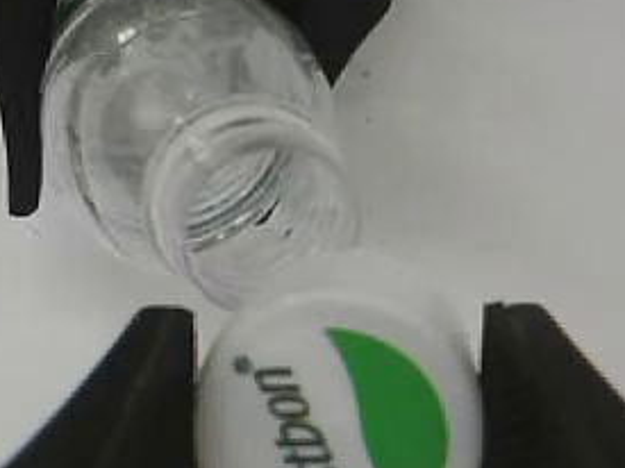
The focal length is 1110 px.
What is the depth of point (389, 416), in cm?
11.0
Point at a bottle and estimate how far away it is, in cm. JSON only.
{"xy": [194, 151], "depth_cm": 18.0}
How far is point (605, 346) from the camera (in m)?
0.392
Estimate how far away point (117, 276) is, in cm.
33.7
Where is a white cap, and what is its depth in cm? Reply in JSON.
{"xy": [339, 416], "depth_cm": 11.0}
